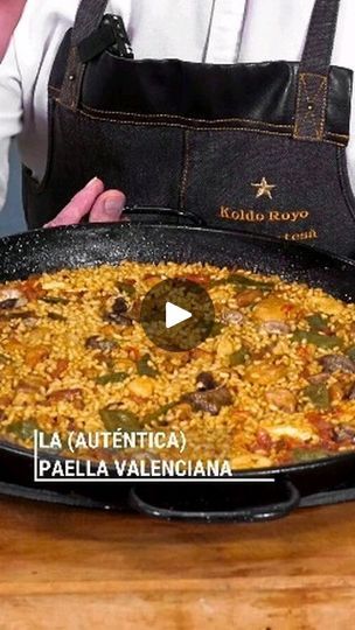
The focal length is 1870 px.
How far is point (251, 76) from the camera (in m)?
2.22
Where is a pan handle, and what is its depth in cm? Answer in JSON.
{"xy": [223, 513], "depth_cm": 159.8}
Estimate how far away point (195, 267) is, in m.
2.14
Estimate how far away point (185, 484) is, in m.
1.61
